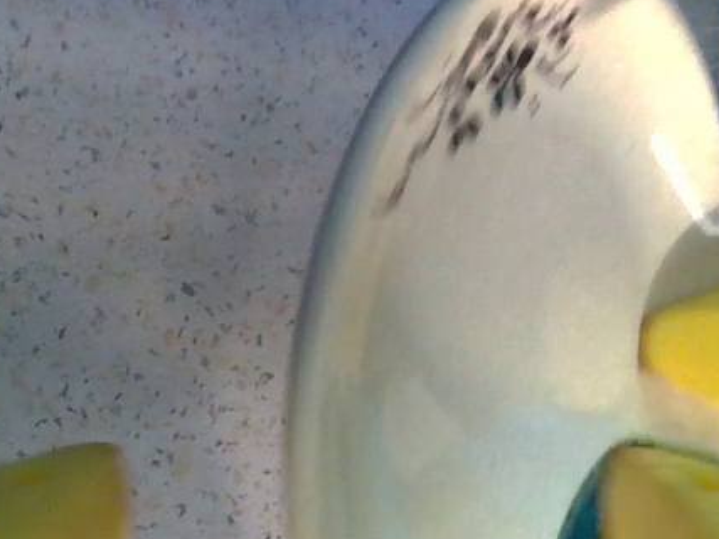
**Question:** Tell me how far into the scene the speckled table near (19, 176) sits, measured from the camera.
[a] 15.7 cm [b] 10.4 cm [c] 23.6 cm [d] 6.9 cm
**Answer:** [a] 15.7 cm

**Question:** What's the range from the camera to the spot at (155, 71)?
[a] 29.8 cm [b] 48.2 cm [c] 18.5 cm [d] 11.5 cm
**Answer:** [c] 18.5 cm

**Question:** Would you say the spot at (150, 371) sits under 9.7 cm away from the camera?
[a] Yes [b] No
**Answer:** [b] No

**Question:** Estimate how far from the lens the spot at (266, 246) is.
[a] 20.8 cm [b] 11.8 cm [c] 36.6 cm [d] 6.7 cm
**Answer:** [a] 20.8 cm

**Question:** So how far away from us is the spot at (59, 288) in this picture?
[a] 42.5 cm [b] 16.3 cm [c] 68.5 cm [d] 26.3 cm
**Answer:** [b] 16.3 cm

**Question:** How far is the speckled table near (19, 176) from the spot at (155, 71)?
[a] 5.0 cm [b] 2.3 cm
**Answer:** [a] 5.0 cm

